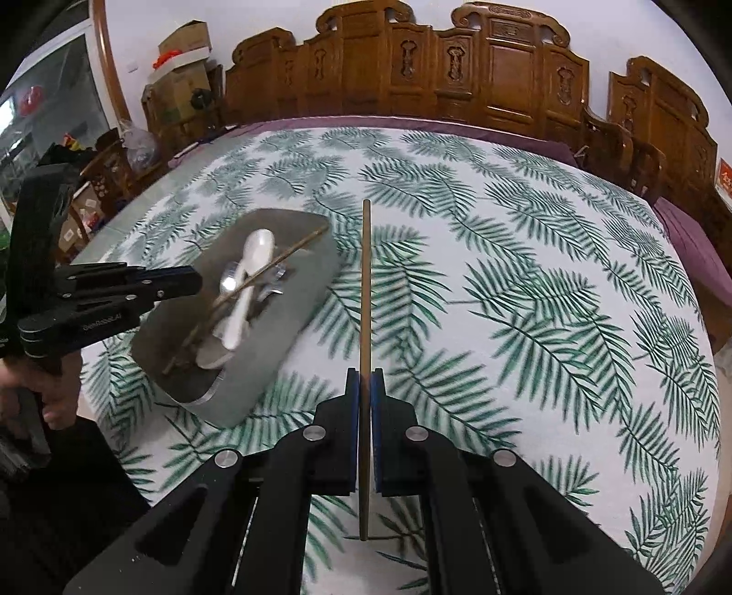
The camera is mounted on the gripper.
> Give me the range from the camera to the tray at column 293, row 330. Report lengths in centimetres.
It's roughly 23.2 centimetres from the lens.
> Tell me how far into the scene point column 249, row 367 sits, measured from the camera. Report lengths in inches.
Around 7.4 inches.
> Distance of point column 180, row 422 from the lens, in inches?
Point column 180, row 422 sits about 7.7 inches away.
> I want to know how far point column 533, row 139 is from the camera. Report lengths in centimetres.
Roughly 85.2 centimetres.
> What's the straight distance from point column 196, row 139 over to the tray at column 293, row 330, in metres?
Looks like 1.904 metres.
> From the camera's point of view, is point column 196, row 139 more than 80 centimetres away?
yes
